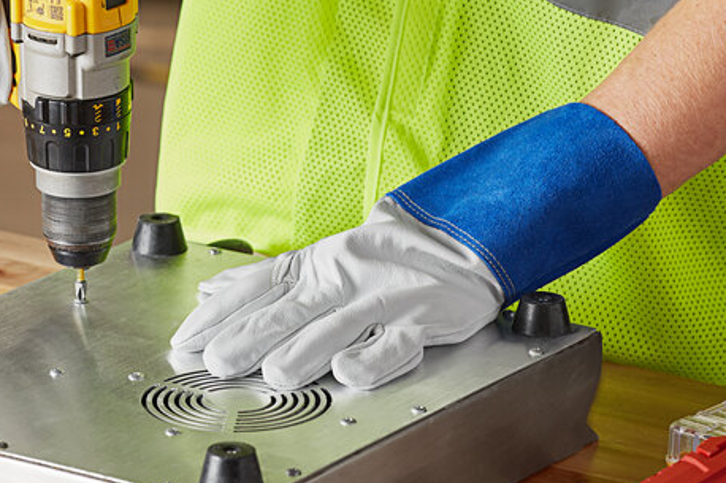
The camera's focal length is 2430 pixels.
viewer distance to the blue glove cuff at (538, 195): 4.7 feet
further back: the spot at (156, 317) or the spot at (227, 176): The spot at (227, 176)
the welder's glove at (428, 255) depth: 4.7 feet
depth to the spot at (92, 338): 4.7 feet
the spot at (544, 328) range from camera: 4.7 feet
